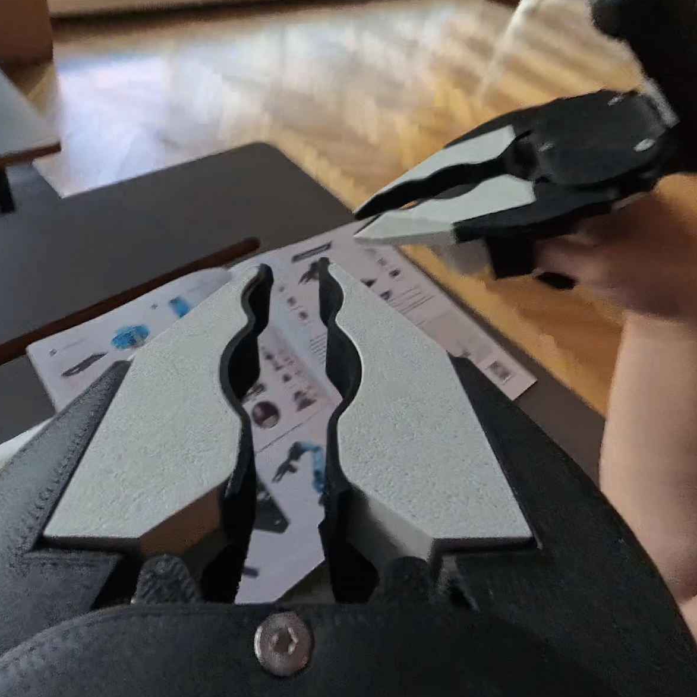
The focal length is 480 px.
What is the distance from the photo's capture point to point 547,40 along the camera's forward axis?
489.2 cm

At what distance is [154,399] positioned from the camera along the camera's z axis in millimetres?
84

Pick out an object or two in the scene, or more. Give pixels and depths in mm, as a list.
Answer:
- wooden floor (345, 85): 3149 mm
- printed instruction sheet (289, 388): 433 mm

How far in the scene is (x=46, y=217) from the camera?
0.472 m

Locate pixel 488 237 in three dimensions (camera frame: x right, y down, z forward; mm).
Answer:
(76, -65, 275)

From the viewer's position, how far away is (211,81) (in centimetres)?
269.4

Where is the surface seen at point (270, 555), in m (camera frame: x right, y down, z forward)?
(-0.061, 0.148, 0.359)

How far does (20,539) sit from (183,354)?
0.042 m

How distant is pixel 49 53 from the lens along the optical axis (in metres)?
2.340

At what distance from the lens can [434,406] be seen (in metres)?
0.087

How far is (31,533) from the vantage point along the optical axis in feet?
0.206

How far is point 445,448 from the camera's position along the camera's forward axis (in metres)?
0.080
